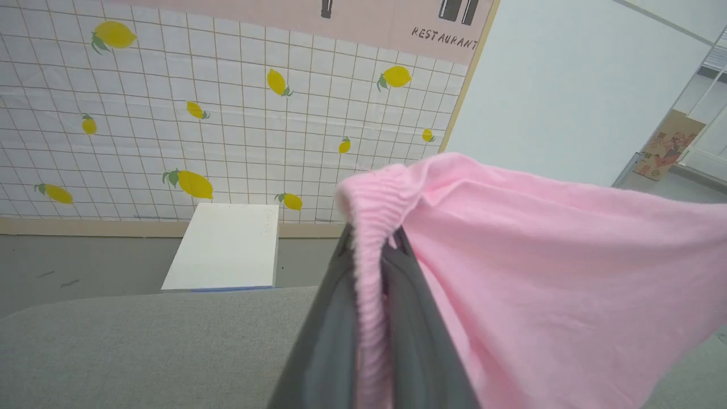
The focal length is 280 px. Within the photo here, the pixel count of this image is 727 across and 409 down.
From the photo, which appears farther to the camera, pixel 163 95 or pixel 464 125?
pixel 464 125

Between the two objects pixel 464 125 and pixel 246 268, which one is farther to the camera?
pixel 464 125

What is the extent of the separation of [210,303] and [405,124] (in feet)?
1.99

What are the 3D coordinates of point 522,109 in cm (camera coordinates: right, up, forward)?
(58.5, 30.6, 99.3)

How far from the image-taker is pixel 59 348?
267 millimetres

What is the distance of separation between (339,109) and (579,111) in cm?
97.5

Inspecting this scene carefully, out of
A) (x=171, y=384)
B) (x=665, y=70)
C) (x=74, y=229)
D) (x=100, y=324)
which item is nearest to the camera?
(x=171, y=384)

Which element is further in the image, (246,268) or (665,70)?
(665,70)

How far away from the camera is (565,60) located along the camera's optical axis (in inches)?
35.85

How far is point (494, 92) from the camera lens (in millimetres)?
931

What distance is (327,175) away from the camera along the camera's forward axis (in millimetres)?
798

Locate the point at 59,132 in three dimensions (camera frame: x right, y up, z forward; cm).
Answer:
(-67.6, 13.8, 59.1)

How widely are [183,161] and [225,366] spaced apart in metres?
0.58

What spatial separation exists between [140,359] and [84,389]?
4.8 cm

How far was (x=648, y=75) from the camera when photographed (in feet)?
3.33

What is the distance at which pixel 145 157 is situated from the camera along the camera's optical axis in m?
0.67

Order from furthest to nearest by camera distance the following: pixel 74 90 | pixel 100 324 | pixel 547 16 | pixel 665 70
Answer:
pixel 665 70
pixel 547 16
pixel 74 90
pixel 100 324

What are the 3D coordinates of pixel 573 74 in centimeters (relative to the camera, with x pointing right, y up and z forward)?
(74.8, 42.3, 94.9)

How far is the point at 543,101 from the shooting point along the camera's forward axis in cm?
98.9

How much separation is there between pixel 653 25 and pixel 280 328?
145.3cm

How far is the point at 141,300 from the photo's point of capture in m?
0.33

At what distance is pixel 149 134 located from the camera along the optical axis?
637 millimetres

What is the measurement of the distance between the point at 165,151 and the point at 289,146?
29.5 centimetres
